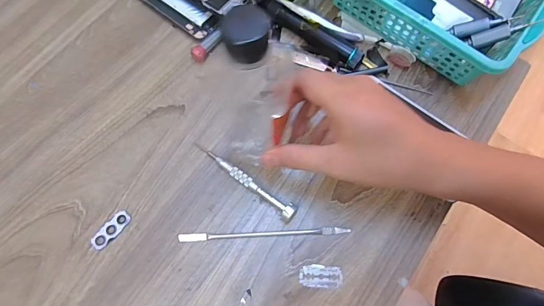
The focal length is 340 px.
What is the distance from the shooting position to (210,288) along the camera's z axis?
327mm

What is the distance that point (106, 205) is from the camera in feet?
1.147

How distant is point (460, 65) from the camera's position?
358 millimetres

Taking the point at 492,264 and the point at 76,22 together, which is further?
the point at 492,264

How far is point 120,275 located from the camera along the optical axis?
1.087ft

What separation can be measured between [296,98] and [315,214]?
0.130 metres

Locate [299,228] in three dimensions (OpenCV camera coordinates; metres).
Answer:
(0.029, 0.077, 0.343)

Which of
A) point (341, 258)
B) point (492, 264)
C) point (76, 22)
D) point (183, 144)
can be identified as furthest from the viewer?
point (492, 264)

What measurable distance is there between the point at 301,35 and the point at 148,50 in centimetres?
18.4

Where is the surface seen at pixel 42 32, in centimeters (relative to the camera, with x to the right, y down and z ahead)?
(-27.4, -14.5, 41.1)

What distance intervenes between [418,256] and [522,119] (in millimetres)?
1141

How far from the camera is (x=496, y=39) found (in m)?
0.344

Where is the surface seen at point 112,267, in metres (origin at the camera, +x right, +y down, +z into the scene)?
(-0.155, 0.111, 0.333)

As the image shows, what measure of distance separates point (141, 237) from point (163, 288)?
0.054 metres

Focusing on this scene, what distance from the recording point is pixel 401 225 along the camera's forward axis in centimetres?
34.2

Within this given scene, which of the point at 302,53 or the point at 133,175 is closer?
the point at 133,175

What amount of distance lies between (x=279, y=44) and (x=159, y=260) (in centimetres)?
27.4

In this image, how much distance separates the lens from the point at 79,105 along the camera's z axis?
38.4 cm

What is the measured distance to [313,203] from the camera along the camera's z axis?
1.149 ft

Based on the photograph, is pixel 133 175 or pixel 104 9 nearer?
pixel 133 175

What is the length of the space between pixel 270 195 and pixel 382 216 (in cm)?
12.0

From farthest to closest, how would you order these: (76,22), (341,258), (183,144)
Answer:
1. (76,22)
2. (183,144)
3. (341,258)

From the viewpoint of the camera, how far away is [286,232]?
343 millimetres
